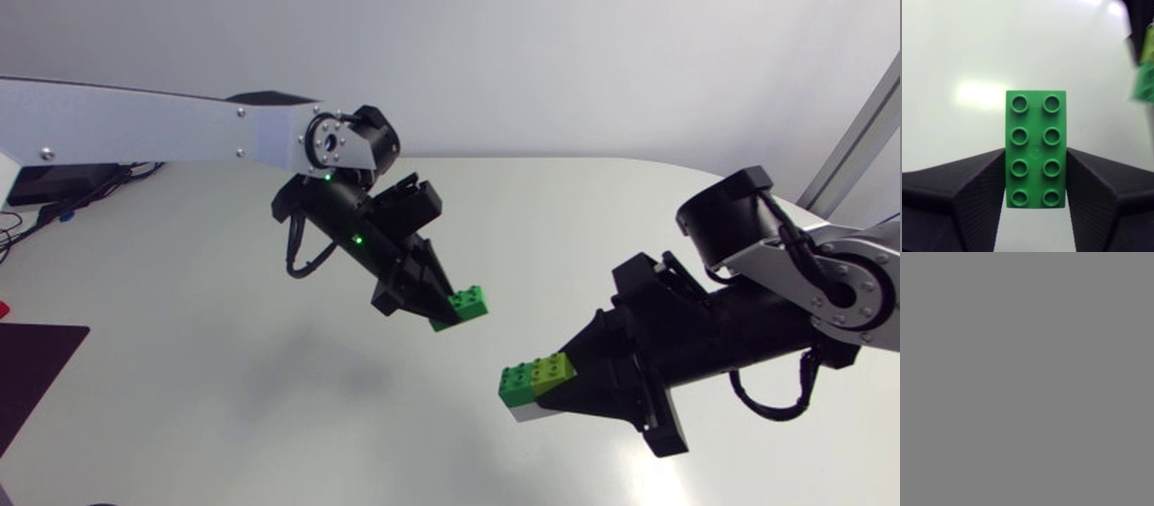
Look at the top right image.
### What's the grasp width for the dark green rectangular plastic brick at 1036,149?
3.1 centimetres

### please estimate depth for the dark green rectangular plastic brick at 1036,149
9.8 centimetres

